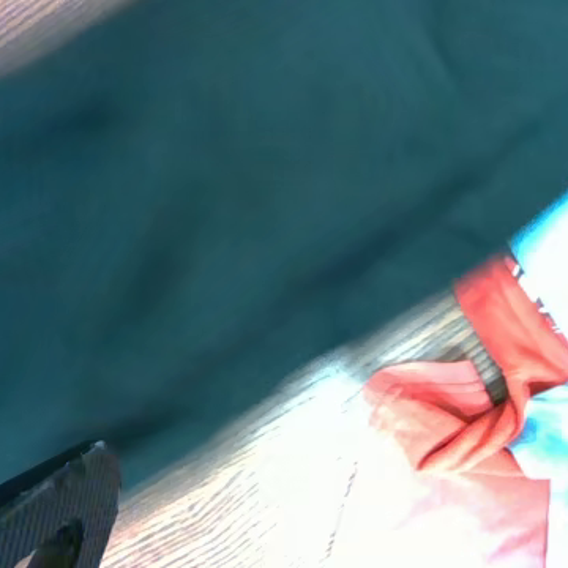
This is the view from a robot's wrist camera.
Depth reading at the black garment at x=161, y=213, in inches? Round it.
11 inches
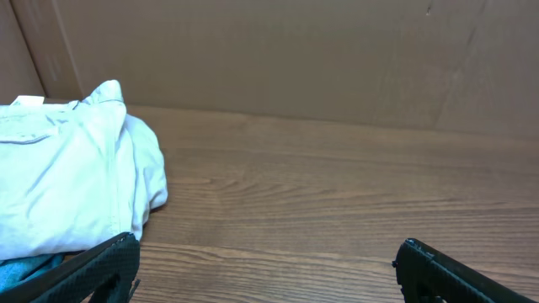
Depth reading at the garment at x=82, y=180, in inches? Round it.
11 inches
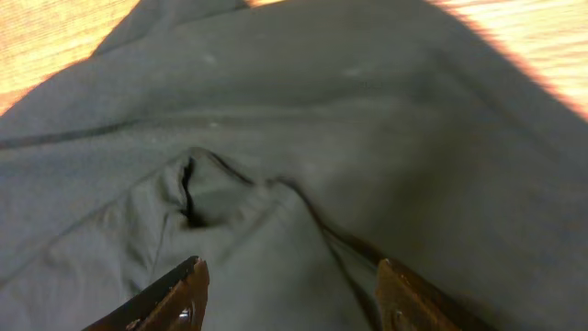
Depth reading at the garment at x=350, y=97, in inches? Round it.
6 inches
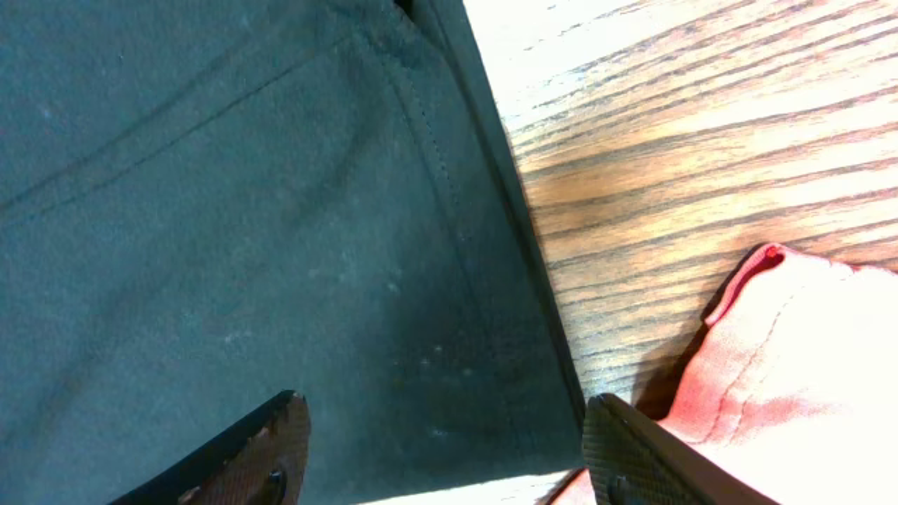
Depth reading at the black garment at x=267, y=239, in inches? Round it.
6 inches
